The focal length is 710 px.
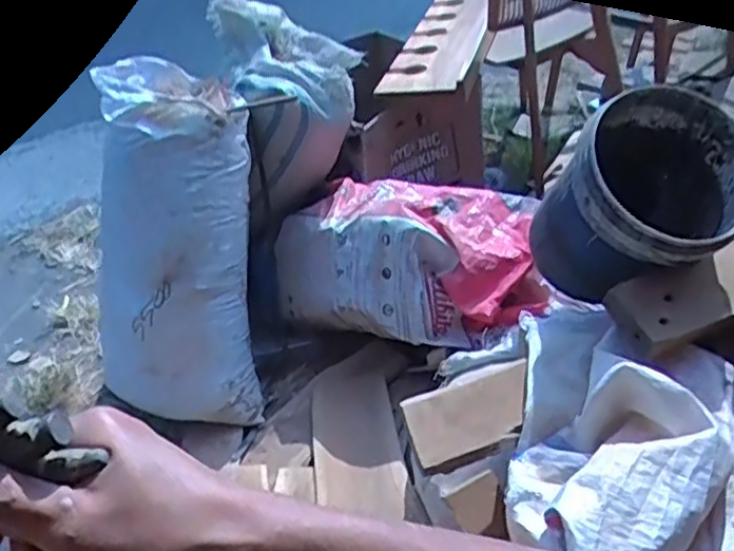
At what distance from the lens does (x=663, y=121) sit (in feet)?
4.492

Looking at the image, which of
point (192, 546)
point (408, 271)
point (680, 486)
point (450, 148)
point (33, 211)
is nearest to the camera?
point (192, 546)

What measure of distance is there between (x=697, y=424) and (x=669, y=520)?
183mm

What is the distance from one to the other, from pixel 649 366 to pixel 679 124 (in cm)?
53.9

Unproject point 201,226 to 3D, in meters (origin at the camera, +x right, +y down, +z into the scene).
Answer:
(-0.360, -0.107, 1.553)

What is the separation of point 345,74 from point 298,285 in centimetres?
55.5

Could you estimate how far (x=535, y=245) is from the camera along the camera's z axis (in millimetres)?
1548

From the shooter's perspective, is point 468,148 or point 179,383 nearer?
point 179,383

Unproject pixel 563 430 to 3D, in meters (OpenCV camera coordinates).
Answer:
(0.316, 0.248, 1.143)

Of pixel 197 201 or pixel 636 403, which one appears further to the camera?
pixel 197 201

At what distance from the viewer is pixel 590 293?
1.428 metres

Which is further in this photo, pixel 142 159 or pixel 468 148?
pixel 468 148

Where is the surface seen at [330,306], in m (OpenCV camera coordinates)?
(-0.090, 0.077, 1.755)

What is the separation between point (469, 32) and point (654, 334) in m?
1.521

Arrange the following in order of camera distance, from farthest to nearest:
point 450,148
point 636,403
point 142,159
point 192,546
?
point 450,148 > point 142,159 > point 636,403 > point 192,546

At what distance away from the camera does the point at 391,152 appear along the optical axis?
2.105 m

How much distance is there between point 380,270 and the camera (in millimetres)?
1660

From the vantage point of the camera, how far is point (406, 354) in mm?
1713

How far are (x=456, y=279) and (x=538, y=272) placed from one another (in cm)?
18.1

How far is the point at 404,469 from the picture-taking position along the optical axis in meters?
1.536

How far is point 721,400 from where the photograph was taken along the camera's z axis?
1.115m

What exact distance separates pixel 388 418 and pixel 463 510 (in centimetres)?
44.2

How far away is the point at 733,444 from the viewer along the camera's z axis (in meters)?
1.049
